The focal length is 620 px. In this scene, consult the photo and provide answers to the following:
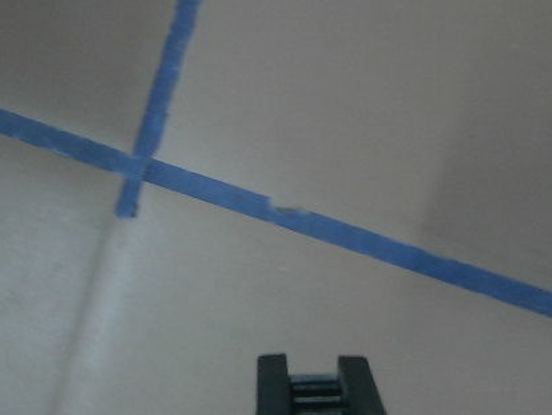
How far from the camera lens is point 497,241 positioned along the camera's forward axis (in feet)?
0.82

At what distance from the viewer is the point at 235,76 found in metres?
0.25

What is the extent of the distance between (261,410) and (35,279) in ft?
0.54

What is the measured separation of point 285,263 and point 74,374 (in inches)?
4.05

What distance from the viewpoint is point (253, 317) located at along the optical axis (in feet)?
0.86

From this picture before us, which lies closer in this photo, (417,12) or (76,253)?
(417,12)

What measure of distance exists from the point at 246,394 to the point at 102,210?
0.10 meters

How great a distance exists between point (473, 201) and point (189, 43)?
130mm

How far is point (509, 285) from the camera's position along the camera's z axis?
254mm

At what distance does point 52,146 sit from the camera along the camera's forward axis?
0.26 meters

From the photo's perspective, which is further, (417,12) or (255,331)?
(255,331)

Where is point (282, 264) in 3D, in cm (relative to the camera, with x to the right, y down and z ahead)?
(0.3, 2.3, 25.8)

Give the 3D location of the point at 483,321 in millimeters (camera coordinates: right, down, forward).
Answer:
(84, 46, 256)

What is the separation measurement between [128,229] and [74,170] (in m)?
0.03

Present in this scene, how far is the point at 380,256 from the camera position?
25.5cm

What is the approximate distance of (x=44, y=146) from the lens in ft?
0.84

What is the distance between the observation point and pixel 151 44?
0.25m

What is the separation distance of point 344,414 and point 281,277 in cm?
12.2

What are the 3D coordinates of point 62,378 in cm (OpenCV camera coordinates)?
(-9.2, 7.3, 27.0)

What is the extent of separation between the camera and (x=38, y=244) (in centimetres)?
26.2
